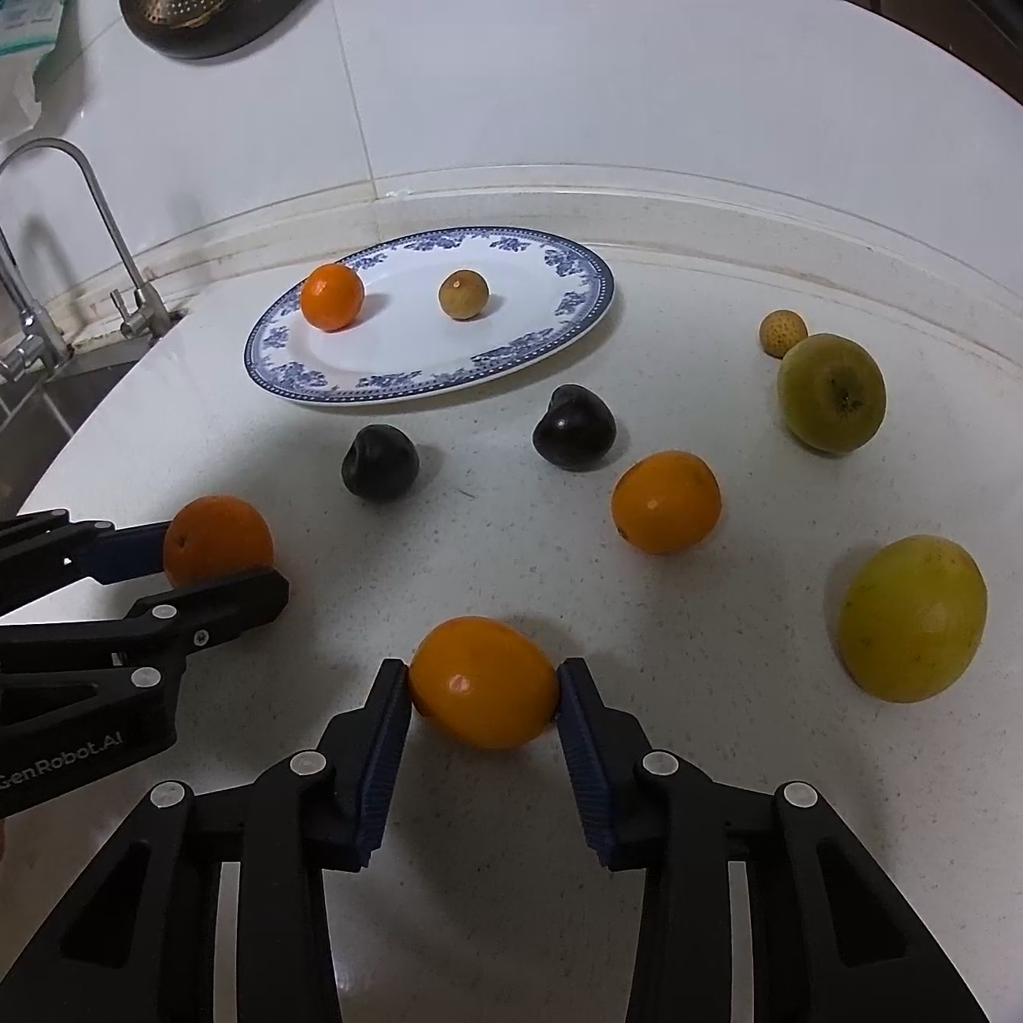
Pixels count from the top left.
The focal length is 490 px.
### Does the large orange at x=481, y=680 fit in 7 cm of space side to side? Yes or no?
Yes

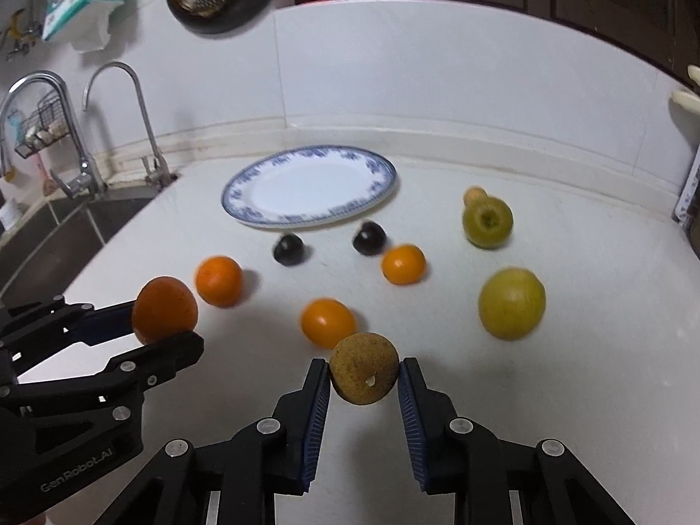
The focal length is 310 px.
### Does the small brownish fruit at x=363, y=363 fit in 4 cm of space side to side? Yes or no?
Yes

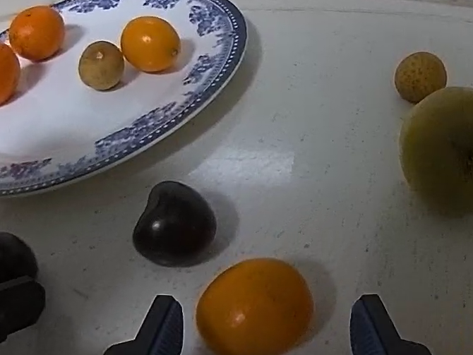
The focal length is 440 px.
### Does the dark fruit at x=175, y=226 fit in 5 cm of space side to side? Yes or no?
Yes

